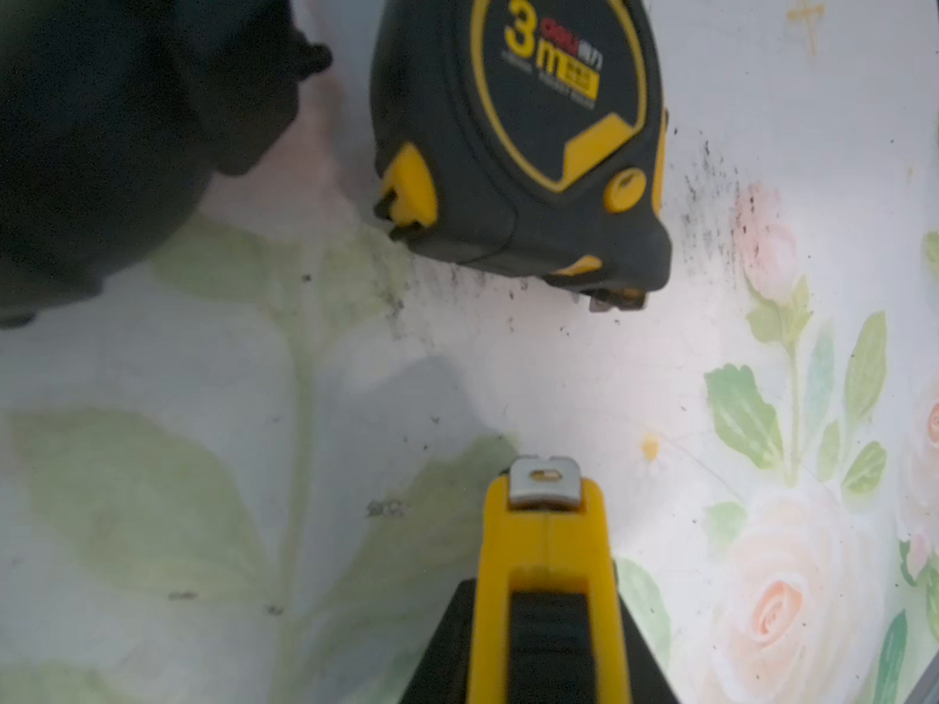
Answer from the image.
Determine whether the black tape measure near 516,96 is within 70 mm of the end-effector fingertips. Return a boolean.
false
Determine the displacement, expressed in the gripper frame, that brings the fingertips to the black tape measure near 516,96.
2 mm left, 96 mm up, 18 mm forward
